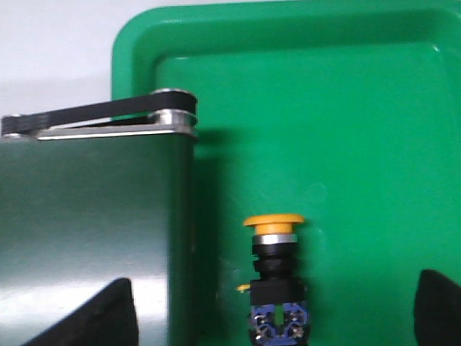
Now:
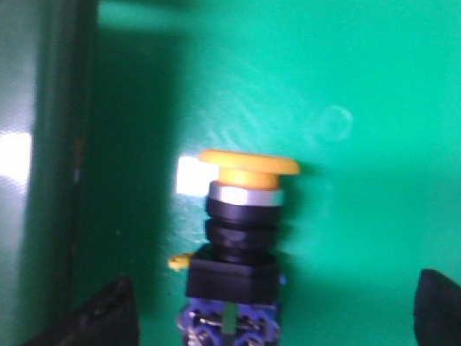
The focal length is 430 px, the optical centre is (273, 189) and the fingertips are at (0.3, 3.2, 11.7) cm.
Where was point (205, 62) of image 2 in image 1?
[235, 171]
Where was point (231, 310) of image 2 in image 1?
[279, 309]
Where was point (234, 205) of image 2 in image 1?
[271, 244]
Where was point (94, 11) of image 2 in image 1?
[192, 150]
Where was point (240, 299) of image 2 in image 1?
[283, 300]
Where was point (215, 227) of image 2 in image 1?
[262, 260]
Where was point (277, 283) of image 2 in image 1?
[303, 289]
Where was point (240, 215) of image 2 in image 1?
[275, 249]
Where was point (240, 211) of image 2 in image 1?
[274, 247]
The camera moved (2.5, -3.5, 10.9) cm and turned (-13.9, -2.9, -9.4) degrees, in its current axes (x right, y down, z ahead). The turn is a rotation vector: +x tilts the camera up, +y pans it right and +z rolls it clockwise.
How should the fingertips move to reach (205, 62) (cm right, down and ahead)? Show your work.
Match in image 1: (235, 171)
Lens distortion: small
With the camera's turn undone = (235, 171) rotated by (13.9, 2.9, 9.4) degrees = (268, 59)
Disparity in x = 268 - 205 = 63 px
Pixels from centre = 268 - 273 = -5 px
Depth = (focal length · move right - pixels from centre · move ahead) / disparity = (430 · 2.5 - (-5) · 10.9) / 63 = (1075 - (-54.5)) / 63 = 1129.5 / 63 = 17.9 cm
Right of the camera = (x - centre x) · depth / focal length = (205 - 273) · 17.9 / 430 = -2.8 cm
Down from the camera = (y - centre y) · depth / focal length = (62 - 189) · 17.9 / 430 = -5.3 cm
From the fingertips = (right, down, depth) - fingertips = (-2.8, -5.3, 17.9) - (0.3, 3.2, 11.7) = (-3.1, -8.5, 6.2) cm
Between the fingers? no
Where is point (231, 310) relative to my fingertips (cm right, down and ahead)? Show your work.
Match in image 1: (279, 309)
Lens distortion: small
With the camera's turn undone = (279, 309) rotated by (13.9, 2.9, 9.4) degrees = (290, 203)
Disparity in y = 203 - 310 = -107 px
Pixels from centre = 203 - 189 = 14 px
Depth = (focal length · move down - pixels from centre · move ahead) / disparity = (430 · (-3.5) - 14 · 10.9) / (-107) = (-1505 - 152.6) / (-107) = -1657.6 / (-107) = 15.5 cm
Right of the camera = (x - centre x) · depth / focal length = (231 - 273) · 15.5 / 430 = -1.5 cm
Down from the camera = (y - centre y) · depth / focal length = (310 - 189) · 15.5 / 430 = 4.4 cm
From the fingertips = (right, down, depth) - fingertips = (-1.5, 4.4, 15.5) - (0.3, 3.2, 11.7) = (-1.8, 1.2, 3.8) cm
Between the fingers? no
